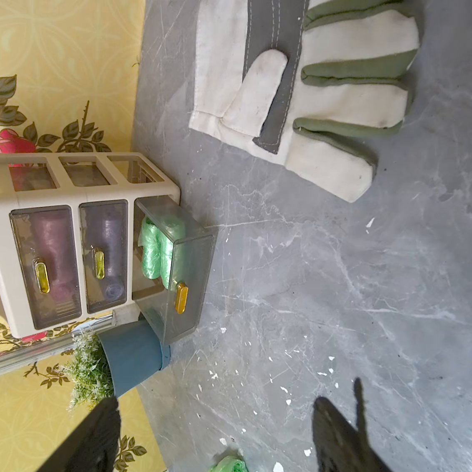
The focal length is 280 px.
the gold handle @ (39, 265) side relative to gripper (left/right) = left
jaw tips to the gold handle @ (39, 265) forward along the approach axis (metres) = 0.248
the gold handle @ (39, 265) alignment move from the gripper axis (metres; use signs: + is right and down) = -0.217, 0.086
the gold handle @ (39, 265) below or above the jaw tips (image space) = above
